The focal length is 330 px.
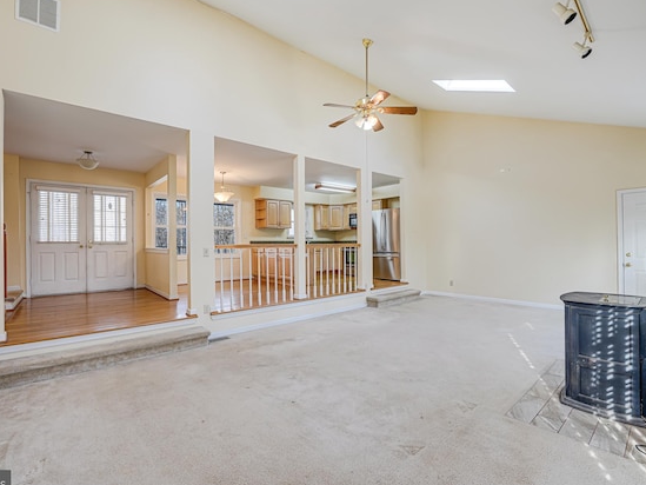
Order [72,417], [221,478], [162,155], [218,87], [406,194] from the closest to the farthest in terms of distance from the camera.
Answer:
[221,478] < [72,417] < [218,87] < [162,155] < [406,194]

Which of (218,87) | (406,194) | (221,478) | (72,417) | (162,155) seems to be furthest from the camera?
(406,194)

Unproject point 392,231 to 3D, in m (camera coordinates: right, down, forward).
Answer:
(1.66, -0.27, 8.02)

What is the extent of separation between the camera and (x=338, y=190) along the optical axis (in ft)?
30.3

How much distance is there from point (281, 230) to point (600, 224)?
22.2 feet

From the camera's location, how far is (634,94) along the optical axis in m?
4.17

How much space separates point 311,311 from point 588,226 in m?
4.99

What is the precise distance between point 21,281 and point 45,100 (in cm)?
399

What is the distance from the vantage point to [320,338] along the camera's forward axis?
14.2 feet

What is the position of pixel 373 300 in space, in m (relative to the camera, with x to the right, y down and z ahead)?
(0.96, 1.12, 6.32)

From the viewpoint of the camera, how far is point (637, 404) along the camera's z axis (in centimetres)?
236

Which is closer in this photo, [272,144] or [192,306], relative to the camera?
[192,306]

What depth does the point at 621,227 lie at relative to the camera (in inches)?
218

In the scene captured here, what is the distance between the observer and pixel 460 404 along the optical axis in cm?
256

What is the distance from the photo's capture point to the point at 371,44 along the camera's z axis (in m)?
4.73

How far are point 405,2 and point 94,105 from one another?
138 inches

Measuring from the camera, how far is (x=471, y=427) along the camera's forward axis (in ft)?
7.29

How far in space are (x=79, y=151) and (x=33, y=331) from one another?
2988mm

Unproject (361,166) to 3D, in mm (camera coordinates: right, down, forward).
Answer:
(743, -1483, 6452)

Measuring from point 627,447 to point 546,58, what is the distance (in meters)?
3.82

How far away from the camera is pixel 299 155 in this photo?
534 cm

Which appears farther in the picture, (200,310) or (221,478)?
(200,310)
